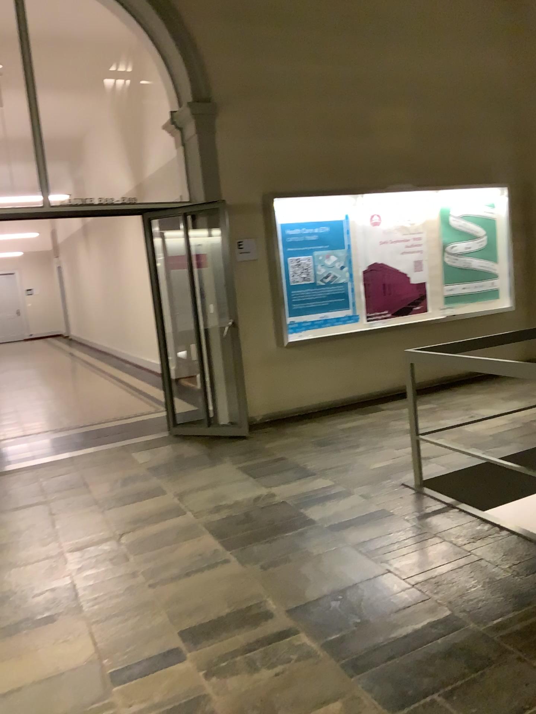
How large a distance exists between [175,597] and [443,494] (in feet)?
5.89

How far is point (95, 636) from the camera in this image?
252cm

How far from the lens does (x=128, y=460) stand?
16.0 feet

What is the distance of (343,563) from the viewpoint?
293cm

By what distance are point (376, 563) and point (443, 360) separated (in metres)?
1.35

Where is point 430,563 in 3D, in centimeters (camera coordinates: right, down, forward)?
(78, 103, 285)

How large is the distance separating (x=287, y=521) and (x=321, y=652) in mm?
1231

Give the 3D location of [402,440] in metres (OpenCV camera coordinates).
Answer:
(1.10, 0.75, 4.84)

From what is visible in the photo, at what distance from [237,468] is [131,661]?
221 cm

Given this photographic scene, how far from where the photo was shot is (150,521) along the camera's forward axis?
12.0 feet

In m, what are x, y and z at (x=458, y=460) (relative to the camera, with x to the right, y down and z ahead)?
(1.39, 0.81, 4.31)

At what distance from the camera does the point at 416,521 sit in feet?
10.9

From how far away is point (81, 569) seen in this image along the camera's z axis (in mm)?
3113

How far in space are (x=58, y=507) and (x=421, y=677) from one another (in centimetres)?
273

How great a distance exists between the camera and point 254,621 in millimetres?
2514

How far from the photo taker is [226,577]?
114 inches

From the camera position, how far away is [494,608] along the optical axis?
2.45 m
